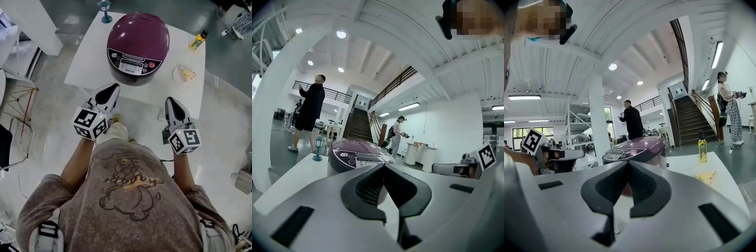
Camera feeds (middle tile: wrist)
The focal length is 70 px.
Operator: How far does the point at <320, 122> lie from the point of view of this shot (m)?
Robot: ~3.960 m.
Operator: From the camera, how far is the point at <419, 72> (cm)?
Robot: ~136.4 cm.
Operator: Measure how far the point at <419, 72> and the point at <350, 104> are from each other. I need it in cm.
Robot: ~225.7 cm.
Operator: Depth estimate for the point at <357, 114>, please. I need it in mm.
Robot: ~5350 mm.
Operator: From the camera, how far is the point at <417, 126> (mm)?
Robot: ~2967 mm.
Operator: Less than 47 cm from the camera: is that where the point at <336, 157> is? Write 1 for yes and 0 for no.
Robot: 1
